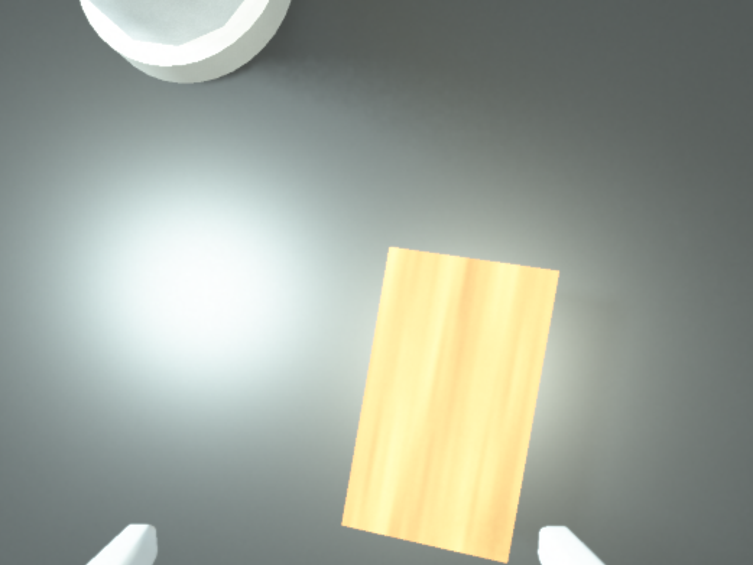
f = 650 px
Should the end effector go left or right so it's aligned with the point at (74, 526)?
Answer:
left
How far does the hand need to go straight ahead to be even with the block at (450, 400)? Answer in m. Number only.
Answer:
0.095
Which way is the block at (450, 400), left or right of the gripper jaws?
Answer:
right
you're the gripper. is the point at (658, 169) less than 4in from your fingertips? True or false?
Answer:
false
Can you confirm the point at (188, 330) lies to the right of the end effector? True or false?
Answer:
false
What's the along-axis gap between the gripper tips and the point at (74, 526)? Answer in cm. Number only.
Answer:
15.4
